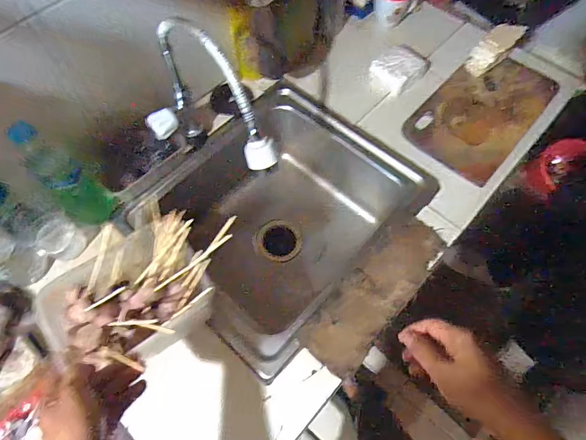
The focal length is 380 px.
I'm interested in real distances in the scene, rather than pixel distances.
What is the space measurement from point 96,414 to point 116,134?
455 mm

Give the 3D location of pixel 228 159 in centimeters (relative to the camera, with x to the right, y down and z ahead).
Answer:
(-14.3, -13.5, 84.3)

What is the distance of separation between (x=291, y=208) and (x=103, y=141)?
1.366 feet

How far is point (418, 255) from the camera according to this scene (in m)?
0.649

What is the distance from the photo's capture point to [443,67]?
0.863m

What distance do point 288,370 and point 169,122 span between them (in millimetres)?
468

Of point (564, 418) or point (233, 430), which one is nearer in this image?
point (233, 430)

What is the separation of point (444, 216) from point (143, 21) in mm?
624

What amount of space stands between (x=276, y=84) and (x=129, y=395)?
2.164 feet

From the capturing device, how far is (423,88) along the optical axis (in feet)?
2.673

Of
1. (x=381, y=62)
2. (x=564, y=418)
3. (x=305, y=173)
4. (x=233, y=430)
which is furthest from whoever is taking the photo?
(x=564, y=418)

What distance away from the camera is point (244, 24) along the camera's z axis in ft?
2.474

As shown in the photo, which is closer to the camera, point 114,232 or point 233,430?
point 233,430

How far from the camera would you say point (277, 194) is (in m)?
0.896

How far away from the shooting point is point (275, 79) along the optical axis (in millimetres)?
832

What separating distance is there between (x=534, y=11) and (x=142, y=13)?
1.034 metres

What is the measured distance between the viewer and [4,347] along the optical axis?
1.860 ft

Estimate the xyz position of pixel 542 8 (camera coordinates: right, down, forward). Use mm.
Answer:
(682, -579, 1030)

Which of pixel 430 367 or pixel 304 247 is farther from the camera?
pixel 304 247

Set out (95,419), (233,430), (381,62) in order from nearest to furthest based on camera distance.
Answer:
(95,419) < (233,430) < (381,62)

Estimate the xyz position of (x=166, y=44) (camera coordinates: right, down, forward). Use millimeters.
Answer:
(-191, -263, 566)

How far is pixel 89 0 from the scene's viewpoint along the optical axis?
0.563 meters

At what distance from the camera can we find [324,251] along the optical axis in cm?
85.7
